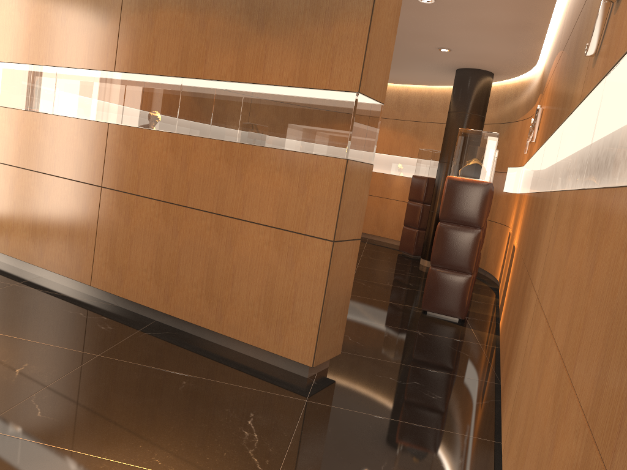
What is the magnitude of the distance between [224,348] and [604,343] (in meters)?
3.05

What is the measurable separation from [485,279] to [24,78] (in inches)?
278

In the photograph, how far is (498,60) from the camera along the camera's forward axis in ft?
26.1

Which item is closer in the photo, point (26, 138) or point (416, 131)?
point (26, 138)

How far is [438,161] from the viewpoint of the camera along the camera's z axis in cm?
992

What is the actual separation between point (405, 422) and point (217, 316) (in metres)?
1.49

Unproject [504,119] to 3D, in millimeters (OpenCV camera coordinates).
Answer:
(3258, -1976, 9246)

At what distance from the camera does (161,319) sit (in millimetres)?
4199

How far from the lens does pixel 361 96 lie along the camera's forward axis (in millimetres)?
3313

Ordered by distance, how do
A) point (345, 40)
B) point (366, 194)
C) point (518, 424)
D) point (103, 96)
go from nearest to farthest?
point (518, 424)
point (345, 40)
point (366, 194)
point (103, 96)

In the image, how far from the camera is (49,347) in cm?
339

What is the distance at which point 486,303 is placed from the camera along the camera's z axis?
6.96 meters

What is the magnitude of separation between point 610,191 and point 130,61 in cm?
375

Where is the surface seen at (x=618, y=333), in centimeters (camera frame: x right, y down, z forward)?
(59, 19, 106)

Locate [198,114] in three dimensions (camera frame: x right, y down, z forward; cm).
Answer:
(-82, -86, 388)

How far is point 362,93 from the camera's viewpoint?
3.31 m

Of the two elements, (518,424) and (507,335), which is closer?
(518,424)

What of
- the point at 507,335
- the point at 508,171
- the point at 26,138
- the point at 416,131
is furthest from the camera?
the point at 416,131

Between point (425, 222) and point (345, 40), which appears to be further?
point (425, 222)

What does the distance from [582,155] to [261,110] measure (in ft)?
6.99

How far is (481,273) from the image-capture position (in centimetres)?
941

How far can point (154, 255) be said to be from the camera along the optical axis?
13.6 feet

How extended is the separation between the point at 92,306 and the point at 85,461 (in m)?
2.21
